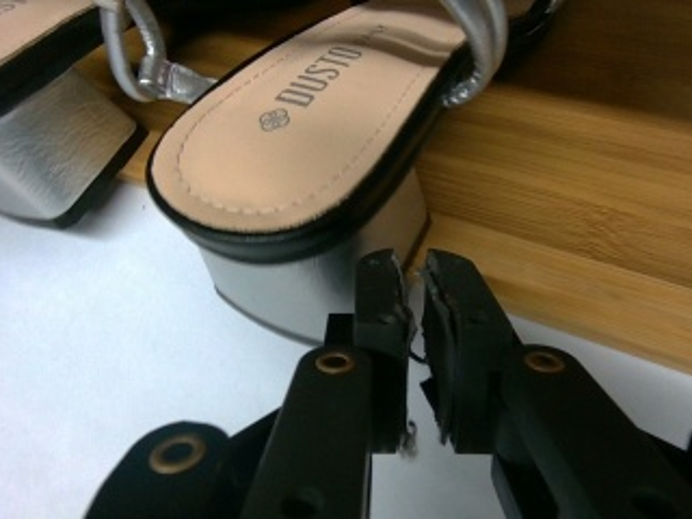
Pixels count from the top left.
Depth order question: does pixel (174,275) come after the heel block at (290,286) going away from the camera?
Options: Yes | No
Yes
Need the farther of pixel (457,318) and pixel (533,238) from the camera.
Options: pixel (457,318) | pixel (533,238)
pixel (533,238)
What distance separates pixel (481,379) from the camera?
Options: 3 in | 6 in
3 in
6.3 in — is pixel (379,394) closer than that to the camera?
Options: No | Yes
Yes
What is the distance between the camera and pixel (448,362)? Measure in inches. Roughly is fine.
3 in
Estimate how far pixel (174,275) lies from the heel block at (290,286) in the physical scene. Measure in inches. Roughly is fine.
3 in
